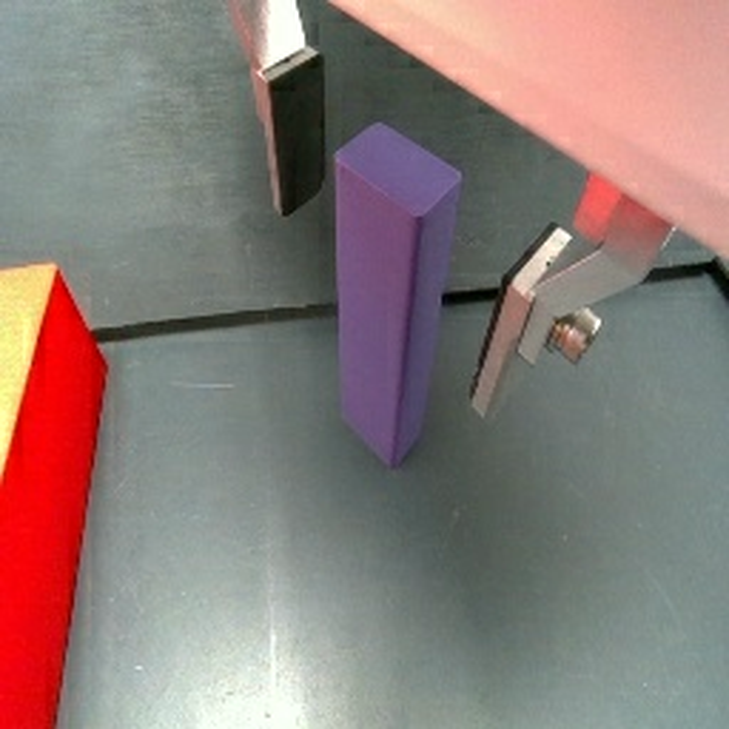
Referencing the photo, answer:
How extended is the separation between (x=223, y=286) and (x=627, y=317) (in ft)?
0.698

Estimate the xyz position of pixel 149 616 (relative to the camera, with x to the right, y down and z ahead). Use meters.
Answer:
(-0.076, 0.069, 0.164)

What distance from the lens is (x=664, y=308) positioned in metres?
0.241

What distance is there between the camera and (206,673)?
15.5 centimetres

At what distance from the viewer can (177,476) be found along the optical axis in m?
0.191

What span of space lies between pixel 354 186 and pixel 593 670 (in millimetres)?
149

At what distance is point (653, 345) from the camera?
8.98 inches

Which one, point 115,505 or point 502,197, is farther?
point 502,197

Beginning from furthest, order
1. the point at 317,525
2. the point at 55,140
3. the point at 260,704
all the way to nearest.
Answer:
the point at 55,140 > the point at 317,525 > the point at 260,704

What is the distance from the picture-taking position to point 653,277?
0.824 ft

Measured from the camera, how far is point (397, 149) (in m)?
0.130

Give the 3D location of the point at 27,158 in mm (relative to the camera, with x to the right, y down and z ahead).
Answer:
(-154, -74, 207)

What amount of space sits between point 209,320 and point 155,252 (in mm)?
35

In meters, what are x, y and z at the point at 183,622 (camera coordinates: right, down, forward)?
(-0.063, 0.070, 0.163)

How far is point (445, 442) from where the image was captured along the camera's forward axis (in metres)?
0.200

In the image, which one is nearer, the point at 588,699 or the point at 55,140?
the point at 588,699

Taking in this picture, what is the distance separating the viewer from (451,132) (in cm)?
22.2

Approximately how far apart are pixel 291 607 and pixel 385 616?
0.115 ft

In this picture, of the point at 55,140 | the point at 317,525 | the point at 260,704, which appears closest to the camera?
the point at 260,704

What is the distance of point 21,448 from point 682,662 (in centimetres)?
23.4

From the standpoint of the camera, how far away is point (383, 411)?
0.570 ft

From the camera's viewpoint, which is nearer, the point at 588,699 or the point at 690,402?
the point at 588,699

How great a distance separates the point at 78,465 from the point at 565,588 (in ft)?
0.647
